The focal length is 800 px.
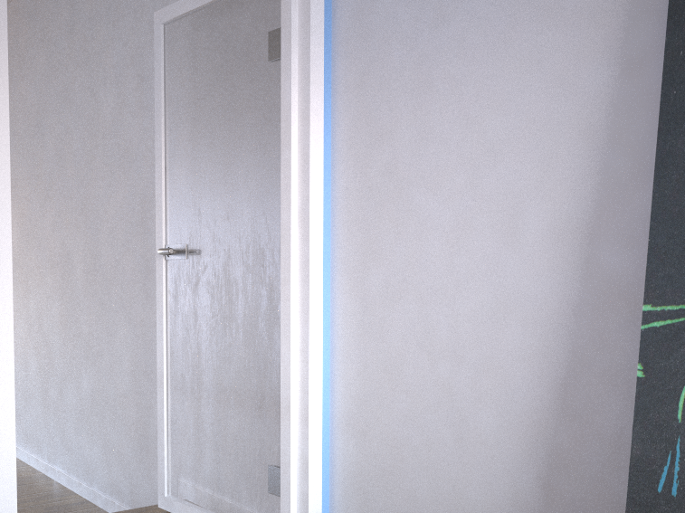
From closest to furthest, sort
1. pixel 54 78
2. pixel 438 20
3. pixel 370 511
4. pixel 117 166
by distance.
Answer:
pixel 438 20
pixel 370 511
pixel 117 166
pixel 54 78

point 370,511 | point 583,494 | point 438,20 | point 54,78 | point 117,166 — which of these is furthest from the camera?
point 54,78

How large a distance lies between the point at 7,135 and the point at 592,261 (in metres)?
1.50

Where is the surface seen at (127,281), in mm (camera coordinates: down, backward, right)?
(132, -4131, -1086)

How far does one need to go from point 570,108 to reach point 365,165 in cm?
80

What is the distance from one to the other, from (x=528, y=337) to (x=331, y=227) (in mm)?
920

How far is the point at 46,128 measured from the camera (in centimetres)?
513

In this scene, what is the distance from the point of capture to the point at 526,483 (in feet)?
6.64

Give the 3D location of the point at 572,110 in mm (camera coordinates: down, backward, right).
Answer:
(-353, -1956, 558)

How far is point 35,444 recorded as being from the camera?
17.5 feet

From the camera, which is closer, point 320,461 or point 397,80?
point 397,80

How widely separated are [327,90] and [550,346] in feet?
4.04

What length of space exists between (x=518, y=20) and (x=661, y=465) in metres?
1.18

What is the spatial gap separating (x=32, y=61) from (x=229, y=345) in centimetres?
321

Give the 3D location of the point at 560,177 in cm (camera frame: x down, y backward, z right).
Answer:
(-19, -198, 54)

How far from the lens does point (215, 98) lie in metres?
3.10

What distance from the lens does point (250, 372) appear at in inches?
114

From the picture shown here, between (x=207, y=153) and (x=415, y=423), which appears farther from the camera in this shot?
(x=207, y=153)

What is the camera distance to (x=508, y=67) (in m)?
2.13

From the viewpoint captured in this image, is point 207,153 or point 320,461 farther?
point 207,153

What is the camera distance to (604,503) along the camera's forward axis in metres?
1.83

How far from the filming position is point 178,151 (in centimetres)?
331

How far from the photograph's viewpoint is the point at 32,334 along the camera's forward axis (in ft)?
17.7
